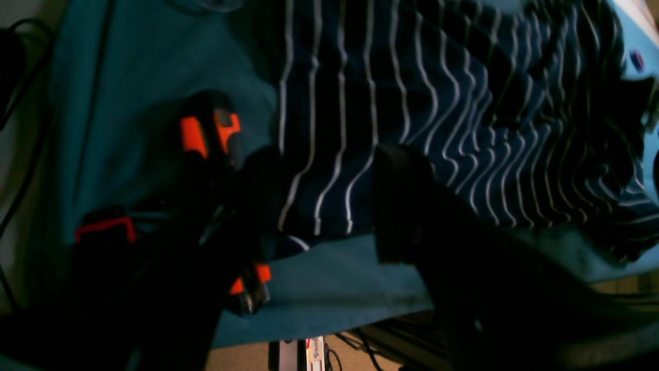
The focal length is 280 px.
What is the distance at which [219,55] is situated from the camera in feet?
0.738

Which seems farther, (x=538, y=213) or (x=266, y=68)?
(x=538, y=213)

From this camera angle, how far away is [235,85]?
22.5cm

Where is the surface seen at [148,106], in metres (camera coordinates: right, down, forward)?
(-0.132, -0.058, 0.197)

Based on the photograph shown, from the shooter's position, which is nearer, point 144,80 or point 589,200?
point 144,80

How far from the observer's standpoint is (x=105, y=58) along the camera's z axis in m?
0.189

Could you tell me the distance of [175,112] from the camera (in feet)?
0.666

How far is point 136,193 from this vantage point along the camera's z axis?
0.600 feet

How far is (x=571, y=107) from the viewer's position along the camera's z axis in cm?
37.5

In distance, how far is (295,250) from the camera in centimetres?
22.0

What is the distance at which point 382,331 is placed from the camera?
49.8 cm

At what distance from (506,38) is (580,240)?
0.921 ft

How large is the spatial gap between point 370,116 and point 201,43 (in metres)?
0.152

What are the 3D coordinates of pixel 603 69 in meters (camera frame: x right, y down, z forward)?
(0.385, -0.171, 0.394)

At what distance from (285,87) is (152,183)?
5.04 inches

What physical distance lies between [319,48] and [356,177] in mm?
125

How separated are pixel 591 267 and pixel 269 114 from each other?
17.83 inches

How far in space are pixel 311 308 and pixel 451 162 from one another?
0.187m

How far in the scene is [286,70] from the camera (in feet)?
0.801

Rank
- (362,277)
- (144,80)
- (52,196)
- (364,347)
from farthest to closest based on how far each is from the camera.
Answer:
(364,347) > (362,277) > (144,80) > (52,196)

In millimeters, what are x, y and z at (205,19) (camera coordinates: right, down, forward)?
(-106, -137, 226)

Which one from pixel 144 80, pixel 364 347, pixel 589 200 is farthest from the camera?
pixel 364 347

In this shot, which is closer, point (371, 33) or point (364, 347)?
point (371, 33)
